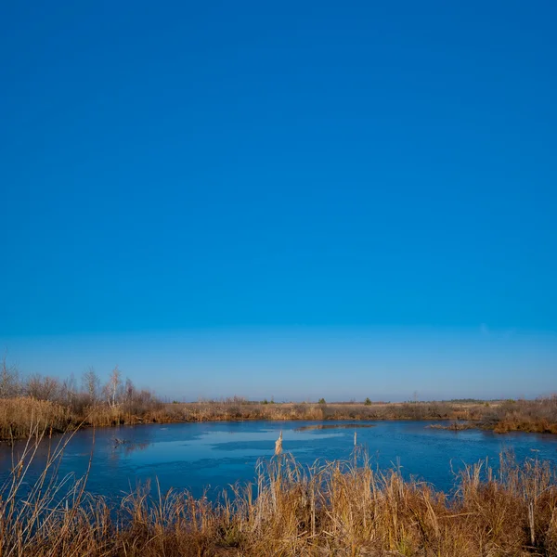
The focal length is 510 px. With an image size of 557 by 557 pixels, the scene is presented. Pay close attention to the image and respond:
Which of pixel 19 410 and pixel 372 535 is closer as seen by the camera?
pixel 372 535

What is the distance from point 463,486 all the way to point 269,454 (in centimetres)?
1196

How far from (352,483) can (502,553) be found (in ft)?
6.40

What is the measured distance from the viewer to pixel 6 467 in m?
15.4

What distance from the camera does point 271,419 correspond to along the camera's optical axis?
4016 centimetres

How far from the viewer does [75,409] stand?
33750 millimetres

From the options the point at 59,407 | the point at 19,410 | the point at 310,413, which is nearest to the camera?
the point at 19,410

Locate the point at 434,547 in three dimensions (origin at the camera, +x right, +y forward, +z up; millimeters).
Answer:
(1858, 6004, -3193)

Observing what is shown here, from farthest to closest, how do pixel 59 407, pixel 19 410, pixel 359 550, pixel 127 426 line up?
pixel 127 426
pixel 59 407
pixel 19 410
pixel 359 550

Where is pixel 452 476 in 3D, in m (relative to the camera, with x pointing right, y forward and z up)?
(4.99, 14.48, -5.68)

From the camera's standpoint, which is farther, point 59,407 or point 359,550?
point 59,407

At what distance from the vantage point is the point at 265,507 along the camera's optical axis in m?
6.87

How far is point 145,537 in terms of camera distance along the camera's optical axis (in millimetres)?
6746

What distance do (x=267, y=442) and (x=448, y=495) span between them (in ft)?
49.6

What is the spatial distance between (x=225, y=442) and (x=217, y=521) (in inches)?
696

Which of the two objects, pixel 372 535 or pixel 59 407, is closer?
pixel 372 535

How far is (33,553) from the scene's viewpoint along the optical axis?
4.80 m

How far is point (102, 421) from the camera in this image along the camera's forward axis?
32469 millimetres

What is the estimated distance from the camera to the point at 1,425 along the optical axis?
22.9 metres

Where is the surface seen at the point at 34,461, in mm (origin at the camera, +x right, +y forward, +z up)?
(-8144, 16891, -6127)

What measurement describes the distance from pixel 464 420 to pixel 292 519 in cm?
3440

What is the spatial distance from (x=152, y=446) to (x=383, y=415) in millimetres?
24205

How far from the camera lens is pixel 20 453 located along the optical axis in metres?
18.6
